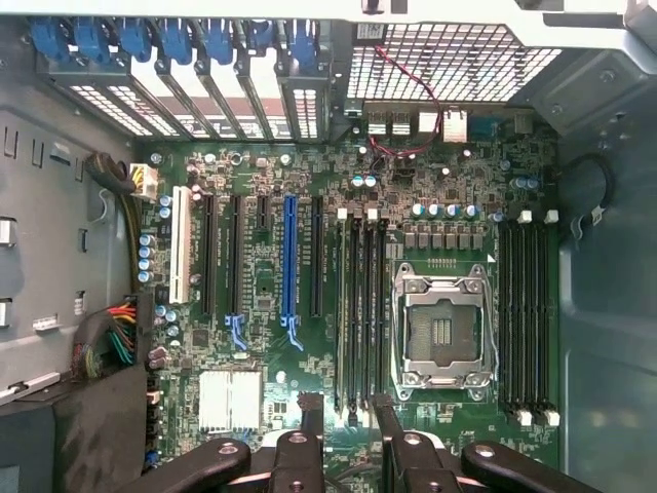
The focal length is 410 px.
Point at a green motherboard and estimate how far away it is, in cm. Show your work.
Pixel: (371, 216)
Opposite edges: (166, 305), (555, 294)
Span in pixels = √((555 - 166)² + (305 - 294)²) = 389 px
Physical span ≈ 29.9 cm
Depth = focal length · physical span / span in pixels = 410 · 29.9 / 389 = 31.5 cm
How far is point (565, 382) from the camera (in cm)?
30.2
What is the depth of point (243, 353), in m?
0.30
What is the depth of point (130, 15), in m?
0.16
